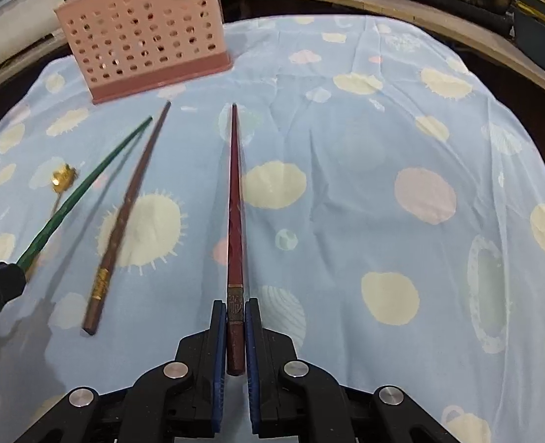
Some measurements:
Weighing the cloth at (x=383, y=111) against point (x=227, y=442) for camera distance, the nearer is point (x=227, y=442).
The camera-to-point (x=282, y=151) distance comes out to 22.9 cm.
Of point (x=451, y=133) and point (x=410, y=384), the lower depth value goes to point (x=410, y=384).
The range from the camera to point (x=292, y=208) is 19.3 cm.
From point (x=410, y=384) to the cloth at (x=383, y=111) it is 22.1 cm.
